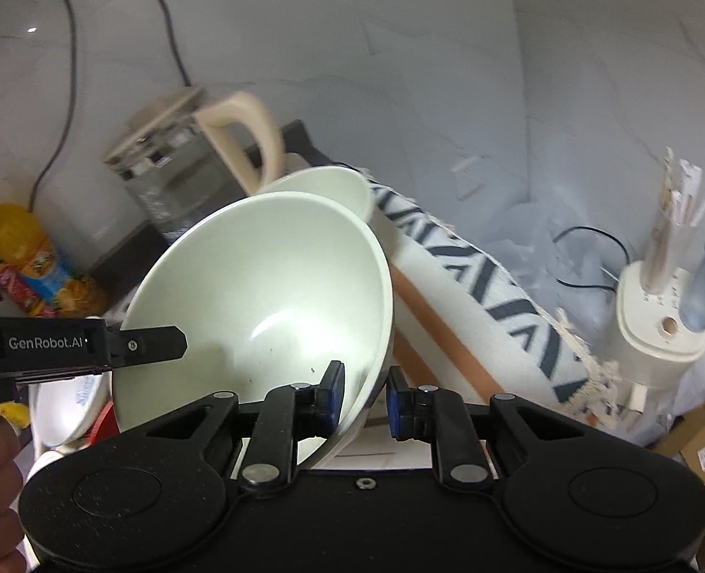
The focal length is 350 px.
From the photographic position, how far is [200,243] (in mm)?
172

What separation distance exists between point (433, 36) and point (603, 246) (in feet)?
2.094

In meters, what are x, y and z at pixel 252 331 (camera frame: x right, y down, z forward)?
(-0.055, 0.025, 0.191)

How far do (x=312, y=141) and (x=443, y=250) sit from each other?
14.18 inches

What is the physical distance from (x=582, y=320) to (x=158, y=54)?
0.952 metres

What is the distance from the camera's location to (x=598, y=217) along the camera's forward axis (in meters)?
0.714

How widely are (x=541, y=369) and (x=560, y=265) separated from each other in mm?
677

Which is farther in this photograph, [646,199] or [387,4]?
[646,199]

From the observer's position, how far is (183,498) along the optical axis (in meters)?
0.046

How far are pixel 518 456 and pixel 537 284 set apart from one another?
2.666ft

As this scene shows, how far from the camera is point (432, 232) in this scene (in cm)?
32.2

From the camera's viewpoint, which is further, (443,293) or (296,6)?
(296,6)

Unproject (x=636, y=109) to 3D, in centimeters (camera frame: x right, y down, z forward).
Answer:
(52.2, -33.3, 44.0)

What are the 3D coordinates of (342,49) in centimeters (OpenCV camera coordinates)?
(-2.0, -37.6, 47.7)

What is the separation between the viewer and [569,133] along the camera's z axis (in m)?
0.646

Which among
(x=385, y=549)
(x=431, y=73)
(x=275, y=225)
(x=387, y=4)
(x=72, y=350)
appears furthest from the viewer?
(x=431, y=73)

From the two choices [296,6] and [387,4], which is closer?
[296,6]

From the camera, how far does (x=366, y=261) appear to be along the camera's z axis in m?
0.140

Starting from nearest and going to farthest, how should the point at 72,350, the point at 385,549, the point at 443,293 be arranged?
the point at 385,549 → the point at 72,350 → the point at 443,293

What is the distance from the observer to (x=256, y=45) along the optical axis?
41.8cm

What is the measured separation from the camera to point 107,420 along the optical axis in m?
0.226

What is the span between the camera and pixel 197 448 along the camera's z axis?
0.202 feet

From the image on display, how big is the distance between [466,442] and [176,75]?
1.760 feet
